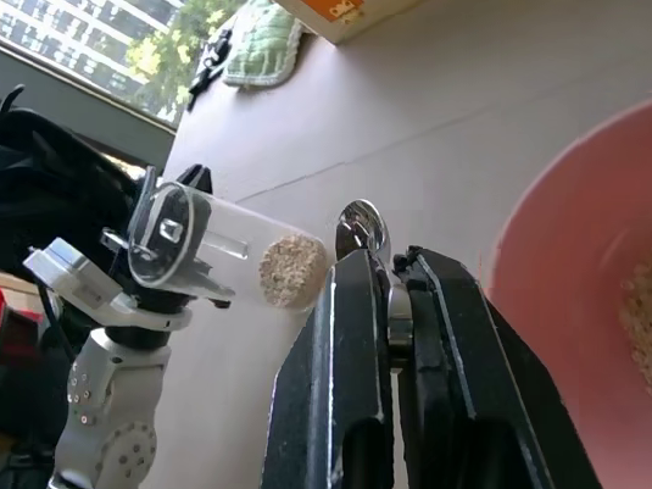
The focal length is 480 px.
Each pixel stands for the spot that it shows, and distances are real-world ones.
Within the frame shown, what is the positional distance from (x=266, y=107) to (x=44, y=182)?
0.47 metres

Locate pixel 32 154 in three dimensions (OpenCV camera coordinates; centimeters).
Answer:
(-47.7, -14.7, 78.6)

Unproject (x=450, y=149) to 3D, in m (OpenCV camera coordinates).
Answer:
(0.078, -0.060, 0.299)

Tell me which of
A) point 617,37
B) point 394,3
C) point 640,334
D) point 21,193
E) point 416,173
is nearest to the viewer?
point 640,334

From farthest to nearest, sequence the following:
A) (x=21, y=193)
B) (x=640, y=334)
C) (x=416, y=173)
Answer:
(x=21, y=193) → (x=416, y=173) → (x=640, y=334)

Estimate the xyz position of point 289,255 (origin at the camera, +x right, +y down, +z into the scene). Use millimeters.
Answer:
(-25, 8, 340)

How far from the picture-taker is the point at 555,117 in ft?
0.81

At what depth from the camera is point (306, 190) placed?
0.42m

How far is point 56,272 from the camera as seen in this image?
0.30m

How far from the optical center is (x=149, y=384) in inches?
13.83

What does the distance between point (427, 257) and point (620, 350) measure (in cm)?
13.5

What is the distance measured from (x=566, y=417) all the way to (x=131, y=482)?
36.2 centimetres

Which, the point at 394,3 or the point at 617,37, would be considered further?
the point at 394,3

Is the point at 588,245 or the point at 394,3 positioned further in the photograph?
the point at 394,3

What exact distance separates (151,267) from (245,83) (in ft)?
1.17

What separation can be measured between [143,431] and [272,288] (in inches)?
5.51

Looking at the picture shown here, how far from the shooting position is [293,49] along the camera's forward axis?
50.8 cm

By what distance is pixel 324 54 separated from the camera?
1.550 feet

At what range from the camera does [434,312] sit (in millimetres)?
74

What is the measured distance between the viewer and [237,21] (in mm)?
664

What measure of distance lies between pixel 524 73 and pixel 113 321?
0.30m

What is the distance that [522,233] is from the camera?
0.18 m

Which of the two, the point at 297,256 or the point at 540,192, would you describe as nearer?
the point at 540,192
